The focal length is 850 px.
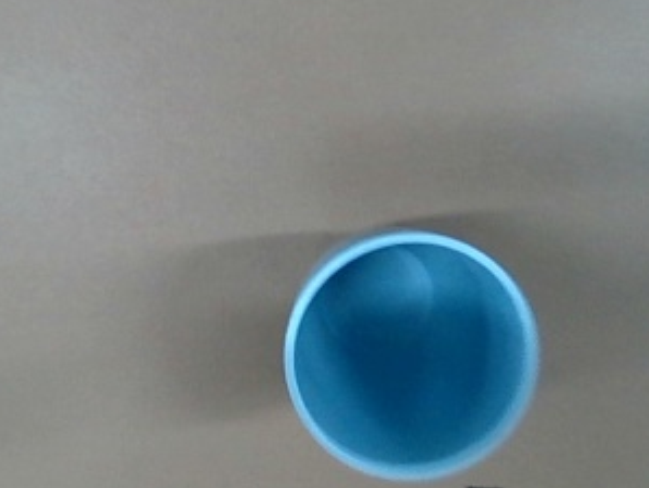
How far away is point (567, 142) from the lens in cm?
36.4

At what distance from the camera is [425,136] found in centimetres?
35.9

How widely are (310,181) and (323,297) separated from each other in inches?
1.95

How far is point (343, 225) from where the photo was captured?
36.1 cm

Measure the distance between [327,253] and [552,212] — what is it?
0.319 ft

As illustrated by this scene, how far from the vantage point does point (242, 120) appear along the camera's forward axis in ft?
1.159

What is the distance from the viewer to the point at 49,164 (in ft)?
1.146

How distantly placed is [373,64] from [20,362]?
19.8cm

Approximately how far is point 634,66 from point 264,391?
0.209 m

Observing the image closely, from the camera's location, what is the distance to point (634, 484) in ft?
1.254

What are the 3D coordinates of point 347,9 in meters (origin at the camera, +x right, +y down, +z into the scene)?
(0.009, -0.098, 0.351)

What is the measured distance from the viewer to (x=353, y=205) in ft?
1.182

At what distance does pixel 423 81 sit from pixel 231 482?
0.628ft

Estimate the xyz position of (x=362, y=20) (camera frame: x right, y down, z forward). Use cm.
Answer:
(1.6, -9.3, 35.2)

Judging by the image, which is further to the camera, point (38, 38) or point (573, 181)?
point (573, 181)

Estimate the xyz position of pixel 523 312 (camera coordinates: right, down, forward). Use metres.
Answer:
(0.063, 0.022, 0.276)

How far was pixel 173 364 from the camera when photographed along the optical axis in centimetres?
36.2

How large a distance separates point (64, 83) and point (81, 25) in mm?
26

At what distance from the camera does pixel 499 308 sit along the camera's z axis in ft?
0.980
